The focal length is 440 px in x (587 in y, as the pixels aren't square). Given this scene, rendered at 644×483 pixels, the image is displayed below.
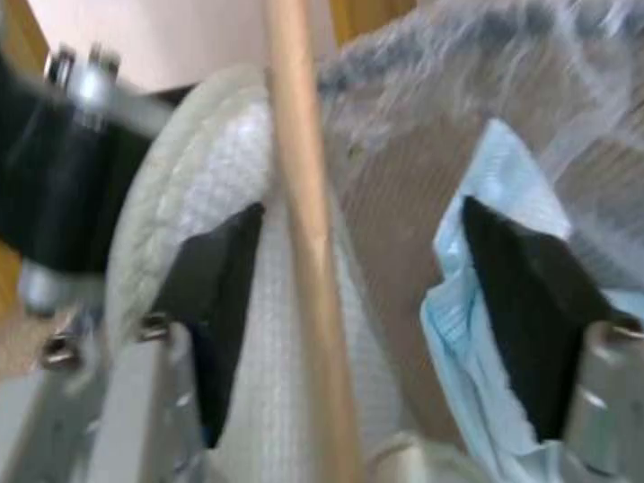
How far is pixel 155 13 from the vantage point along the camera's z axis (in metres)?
0.946

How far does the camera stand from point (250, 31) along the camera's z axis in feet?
2.958

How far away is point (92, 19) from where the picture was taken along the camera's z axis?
1.003m

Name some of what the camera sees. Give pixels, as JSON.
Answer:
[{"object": "wooden stick", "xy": [302, 180]}, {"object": "white slipper", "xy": [253, 396]}, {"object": "light blue sheet", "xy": [477, 304]}]

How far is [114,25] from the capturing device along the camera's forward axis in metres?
0.993

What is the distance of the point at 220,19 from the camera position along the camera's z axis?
90.8cm
